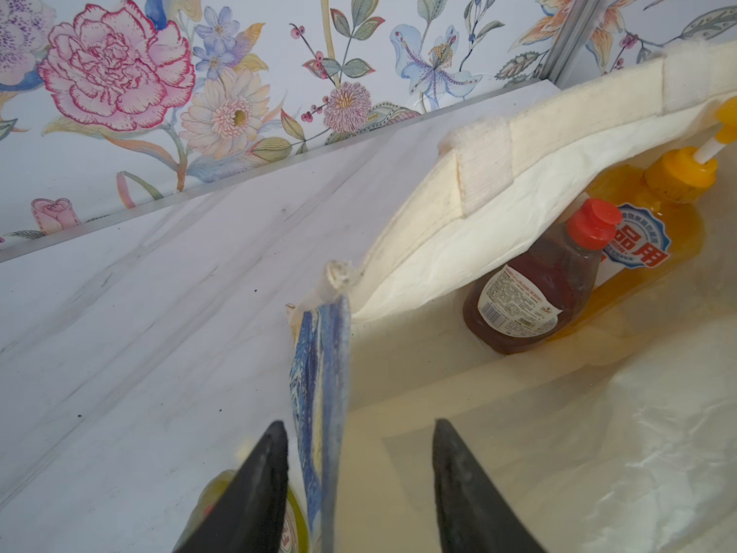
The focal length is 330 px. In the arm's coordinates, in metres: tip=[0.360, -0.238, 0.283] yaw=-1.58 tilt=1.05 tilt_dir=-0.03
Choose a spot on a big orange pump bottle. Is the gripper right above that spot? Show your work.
Big orange pump bottle: at (646, 242)
Going straight down, the gripper lands at: (350, 471)
Gap right in the image ≈ 0.212 m
Gap up in the image ≈ 0.128 m
Image right, in the arm's axes = (cos(yaw), sin(yaw)) = (cos(-1.58), sin(-1.58)) = (-0.009, -1.000)
Image up, in the arm's axes = (-sin(yaw), cos(yaw)) = (1.000, -0.009)
Move = gap right * image right + gap up * image up = 0.212 * (-0.009, -1.000) + 0.128 * (1.000, -0.009) = (0.126, -0.213) m
Goal = tip + move = (0.360, -0.238) + (0.126, -0.213) = (0.486, -0.451) m
Distance to move = sqrt(0.126^2 + (-0.213)^2) = 0.247 m
Lined up (within 0.02 m)? 0.247 >= 0.02, so no
